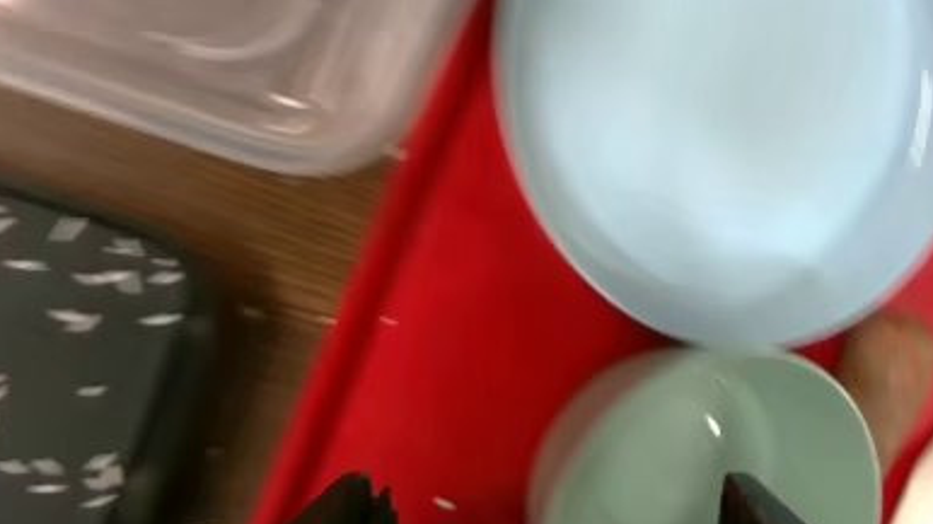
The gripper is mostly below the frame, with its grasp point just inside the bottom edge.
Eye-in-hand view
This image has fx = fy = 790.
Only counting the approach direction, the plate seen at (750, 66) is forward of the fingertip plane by 20.0 cm.
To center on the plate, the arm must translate right.
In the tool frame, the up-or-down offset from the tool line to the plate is 0.5 cm up.
